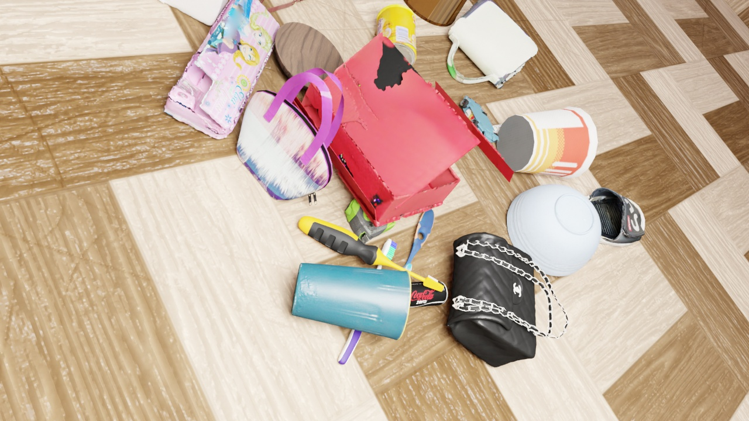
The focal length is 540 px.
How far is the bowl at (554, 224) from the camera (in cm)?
83.1
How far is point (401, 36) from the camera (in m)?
0.862
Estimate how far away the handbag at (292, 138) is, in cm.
62.3
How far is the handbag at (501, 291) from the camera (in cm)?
68.4
